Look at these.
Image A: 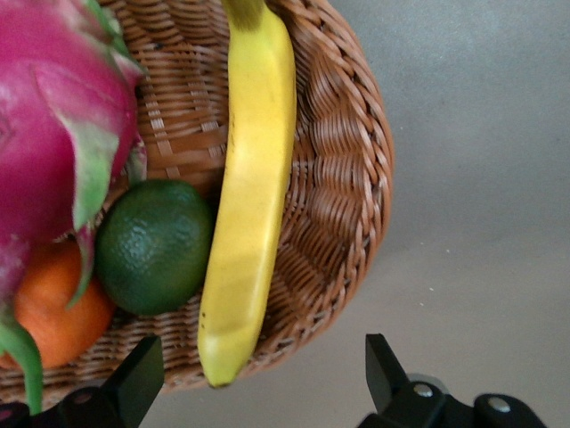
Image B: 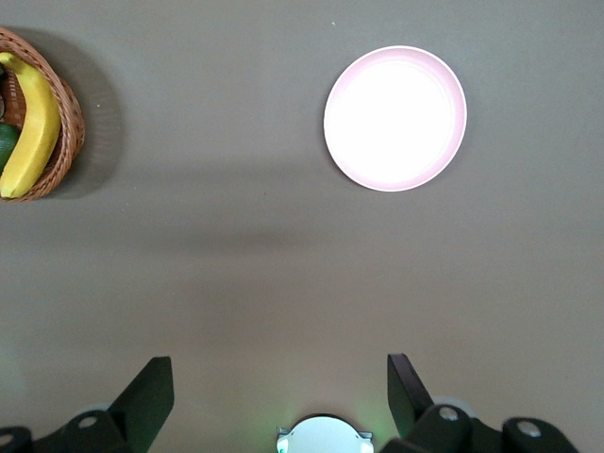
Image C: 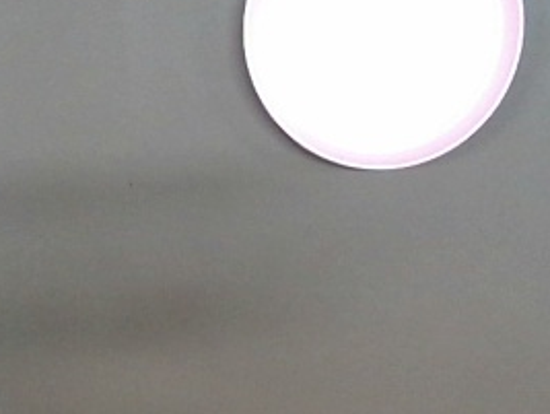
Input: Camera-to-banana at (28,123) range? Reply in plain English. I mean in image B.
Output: Estimated at 0.517 m.
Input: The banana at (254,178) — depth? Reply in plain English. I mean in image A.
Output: It's roughly 0.183 m from the lens.
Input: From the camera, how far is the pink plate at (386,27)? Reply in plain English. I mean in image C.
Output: Somewhere near 0.582 m.
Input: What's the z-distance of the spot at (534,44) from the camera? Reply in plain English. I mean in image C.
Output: The depth is 0.589 m.
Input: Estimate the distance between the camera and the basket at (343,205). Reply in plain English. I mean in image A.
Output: The camera is 0.192 m from the basket at (343,205).
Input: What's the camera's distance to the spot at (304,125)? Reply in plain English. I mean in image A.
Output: It's 0.217 m away.
